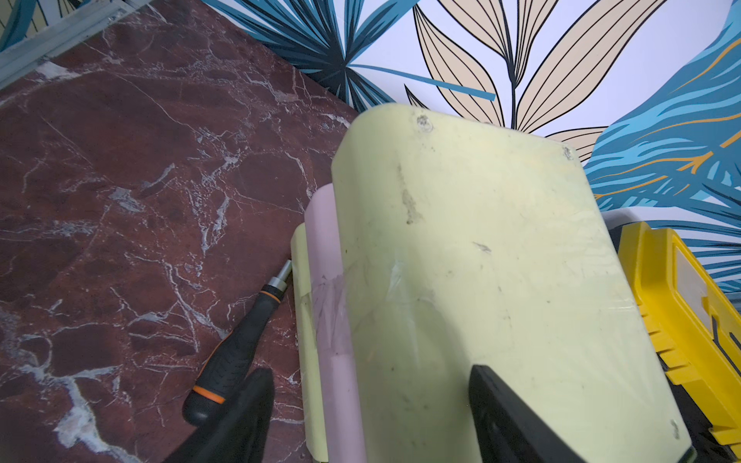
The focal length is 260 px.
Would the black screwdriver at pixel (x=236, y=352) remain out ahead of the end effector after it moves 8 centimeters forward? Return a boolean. true
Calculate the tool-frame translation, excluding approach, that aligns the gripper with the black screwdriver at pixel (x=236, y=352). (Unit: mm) 122 millimeters left, 111 millimeters down.
